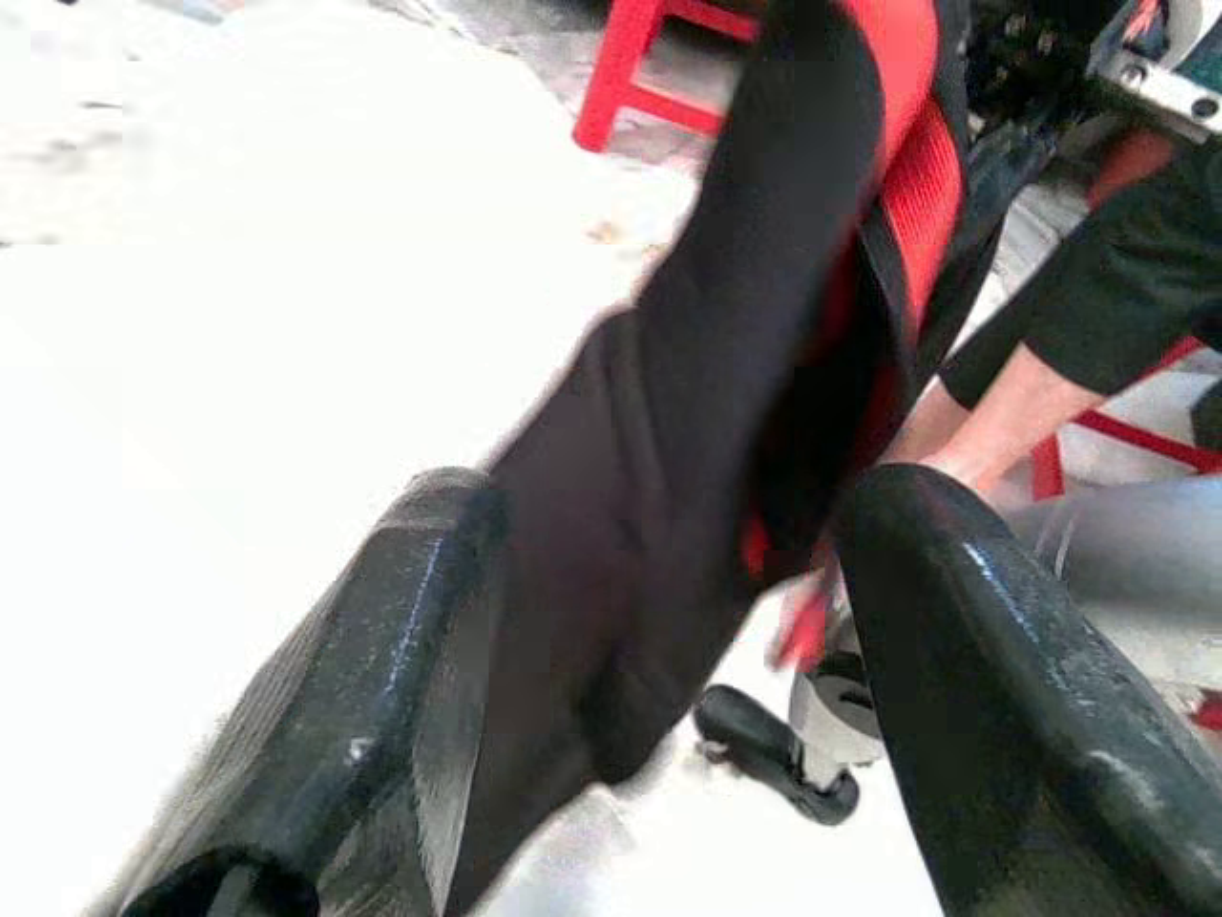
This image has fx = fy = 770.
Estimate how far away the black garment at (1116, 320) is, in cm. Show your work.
True span ≈ 15.2 cm
Edges: (1067, 239), (1146, 370)
Span in the image = √((1146 − 1067)² + (370 − 239)²) = 153 px
Depth = focal length × true span ÷ span in the image = 770 × 15.2 ÷ 153 = 76.5 cm
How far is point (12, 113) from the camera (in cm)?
104.5
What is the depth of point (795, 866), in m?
0.77
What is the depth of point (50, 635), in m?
0.74
